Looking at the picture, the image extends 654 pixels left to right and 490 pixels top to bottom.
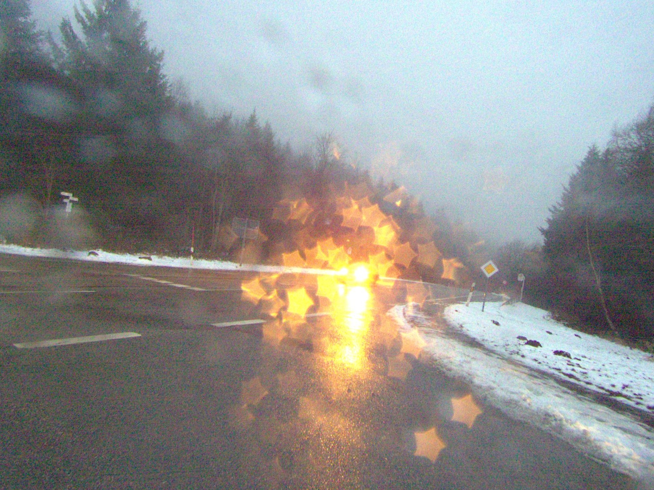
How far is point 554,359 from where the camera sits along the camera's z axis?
7.83 metres

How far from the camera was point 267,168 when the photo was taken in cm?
3889

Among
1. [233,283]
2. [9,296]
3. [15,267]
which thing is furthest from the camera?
[233,283]

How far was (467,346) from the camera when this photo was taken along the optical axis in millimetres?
8043

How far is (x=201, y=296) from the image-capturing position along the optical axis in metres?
10.9

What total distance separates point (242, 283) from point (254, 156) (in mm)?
18570

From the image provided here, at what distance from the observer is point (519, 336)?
1209cm

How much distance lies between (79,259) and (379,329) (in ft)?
45.8

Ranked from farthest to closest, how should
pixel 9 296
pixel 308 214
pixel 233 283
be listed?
pixel 308 214 → pixel 233 283 → pixel 9 296

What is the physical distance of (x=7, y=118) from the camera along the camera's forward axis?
28420mm

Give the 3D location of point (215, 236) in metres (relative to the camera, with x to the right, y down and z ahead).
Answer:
(-9.12, -0.68, 33.51)

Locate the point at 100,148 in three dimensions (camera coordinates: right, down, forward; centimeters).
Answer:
(-1794, -739, 3312)

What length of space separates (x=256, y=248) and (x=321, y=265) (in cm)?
1047

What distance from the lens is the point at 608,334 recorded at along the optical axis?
18.7 metres

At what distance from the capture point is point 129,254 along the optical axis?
2449 centimetres

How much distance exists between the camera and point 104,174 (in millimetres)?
31050

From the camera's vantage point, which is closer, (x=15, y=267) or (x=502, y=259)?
(x=15, y=267)

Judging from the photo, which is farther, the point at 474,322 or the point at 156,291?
the point at 474,322

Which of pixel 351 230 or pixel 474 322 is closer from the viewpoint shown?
pixel 474 322

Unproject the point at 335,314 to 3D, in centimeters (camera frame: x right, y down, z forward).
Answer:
(23, 181, 1092)

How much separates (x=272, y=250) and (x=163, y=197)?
15099mm

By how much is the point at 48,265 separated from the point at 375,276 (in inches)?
735

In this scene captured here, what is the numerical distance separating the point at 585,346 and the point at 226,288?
39.8 ft
